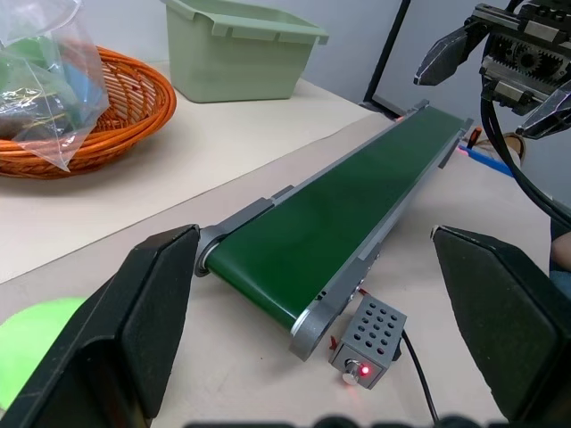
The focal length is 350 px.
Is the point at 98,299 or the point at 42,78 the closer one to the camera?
the point at 98,299

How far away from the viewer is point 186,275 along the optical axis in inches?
3.58

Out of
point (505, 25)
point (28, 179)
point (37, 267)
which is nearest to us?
point (505, 25)

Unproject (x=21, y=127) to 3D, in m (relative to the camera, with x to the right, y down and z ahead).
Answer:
(-0.217, -0.073, 0.286)

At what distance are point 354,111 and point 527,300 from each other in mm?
763

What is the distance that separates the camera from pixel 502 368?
71 millimetres

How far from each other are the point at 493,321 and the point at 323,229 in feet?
0.70

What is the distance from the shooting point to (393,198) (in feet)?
1.16

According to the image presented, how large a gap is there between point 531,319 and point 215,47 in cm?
55.3

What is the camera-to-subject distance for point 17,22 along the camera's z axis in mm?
288

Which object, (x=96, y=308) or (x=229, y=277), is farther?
(x=229, y=277)

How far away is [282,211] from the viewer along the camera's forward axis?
0.962 feet

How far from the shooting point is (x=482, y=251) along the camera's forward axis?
7.9 centimetres

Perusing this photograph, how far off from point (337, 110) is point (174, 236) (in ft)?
2.38

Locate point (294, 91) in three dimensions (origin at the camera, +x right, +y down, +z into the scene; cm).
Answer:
(2.2, -27.6, 77.7)

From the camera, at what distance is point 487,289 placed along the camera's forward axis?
7.7 centimetres

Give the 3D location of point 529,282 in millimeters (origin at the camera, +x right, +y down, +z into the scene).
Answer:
(47, 13, 67)

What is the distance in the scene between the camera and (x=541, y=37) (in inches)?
7.91

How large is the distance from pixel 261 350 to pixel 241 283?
0.205 ft

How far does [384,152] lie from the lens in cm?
44.6

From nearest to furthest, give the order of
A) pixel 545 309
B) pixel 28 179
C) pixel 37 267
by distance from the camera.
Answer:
pixel 545 309
pixel 37 267
pixel 28 179

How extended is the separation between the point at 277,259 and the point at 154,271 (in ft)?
0.59

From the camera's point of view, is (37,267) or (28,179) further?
(28,179)
